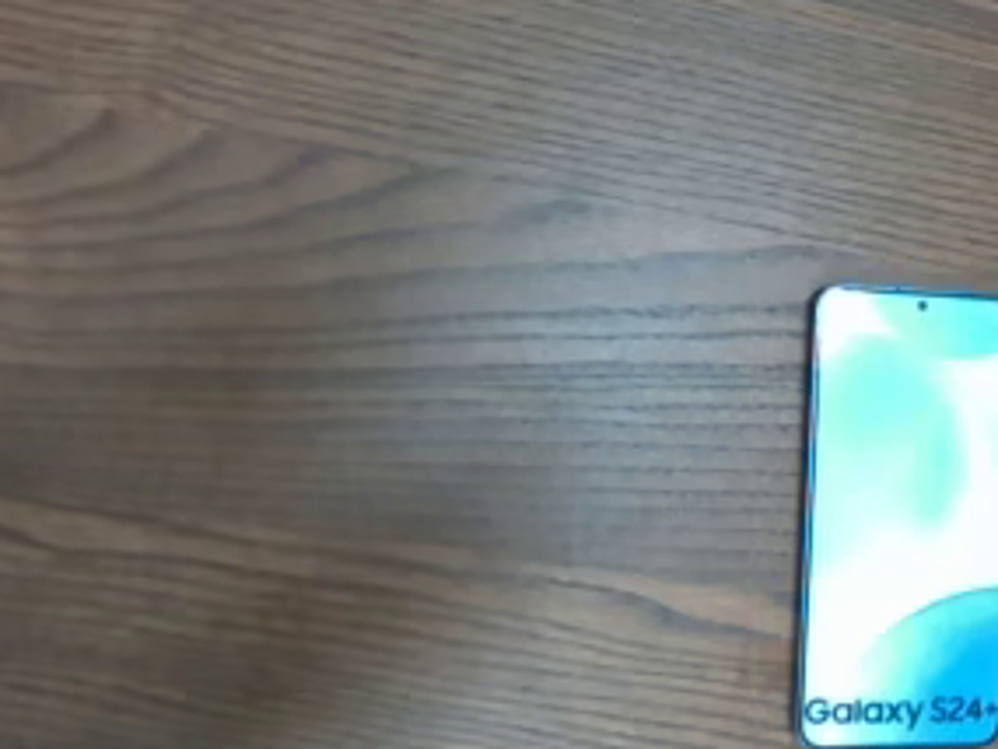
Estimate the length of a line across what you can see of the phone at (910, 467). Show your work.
Physical size ≈ 15.5 cm
Endpoints: (899, 747), (918, 292)
Apparent size = sqrt((918 - 899)^2 + (747 - 292)^2) = 455 px
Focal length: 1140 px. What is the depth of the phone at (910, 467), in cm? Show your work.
Depth = focal length * physical size / apparent size = 1140 * 15.5 / 455 = 38.8 cm
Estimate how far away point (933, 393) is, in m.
0.388
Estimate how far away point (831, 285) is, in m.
0.388
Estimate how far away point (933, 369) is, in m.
0.387
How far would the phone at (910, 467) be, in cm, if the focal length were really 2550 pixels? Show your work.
Depth = focal length * physical size / apparent size = 2550 * 15.5 / 455 = 86.9 cm
